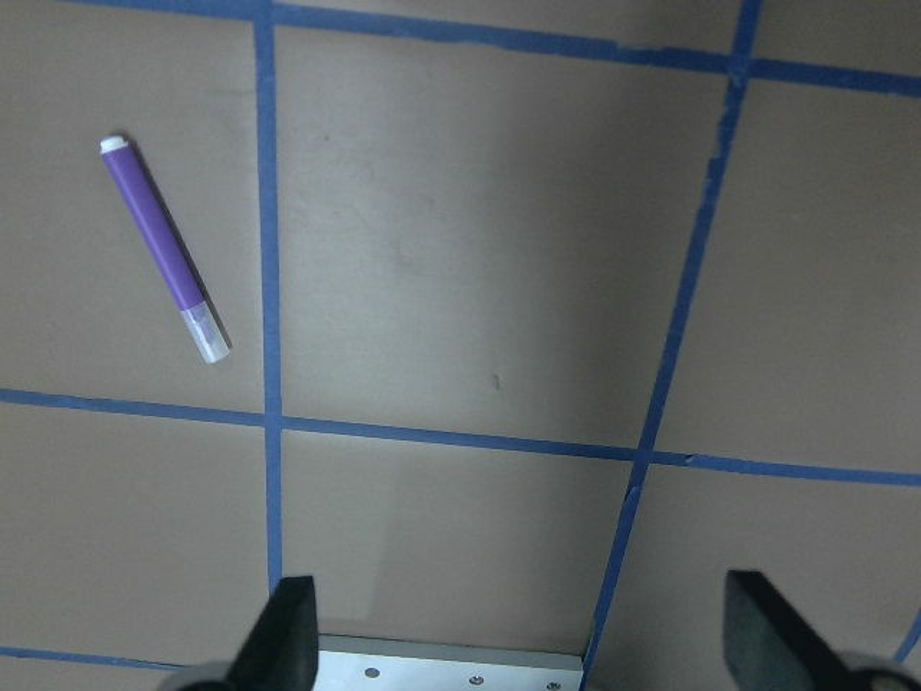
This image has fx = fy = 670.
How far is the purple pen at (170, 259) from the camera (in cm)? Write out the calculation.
True size ≈ 13.5 cm
Endpoints: (109, 136), (221, 359)
Size in pixels = √((221 - 109)² + (359 - 136)²) = 250 px
Distance = focal length · true size / size in pixels = 670 · 13.5 / 250 = 36.2 cm
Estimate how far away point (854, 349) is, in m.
0.41
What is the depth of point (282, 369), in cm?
41.4
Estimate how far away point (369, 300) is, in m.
0.39
